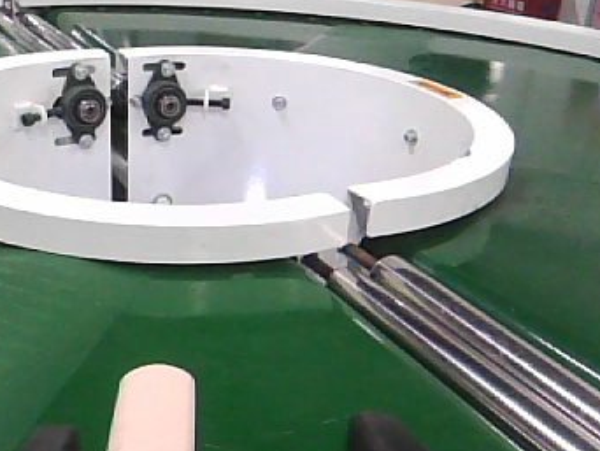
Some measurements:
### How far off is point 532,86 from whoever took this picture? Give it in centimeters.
129.4 centimeters.

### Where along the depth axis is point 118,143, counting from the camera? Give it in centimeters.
115.2 centimeters.

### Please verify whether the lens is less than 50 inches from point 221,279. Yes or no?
Yes.

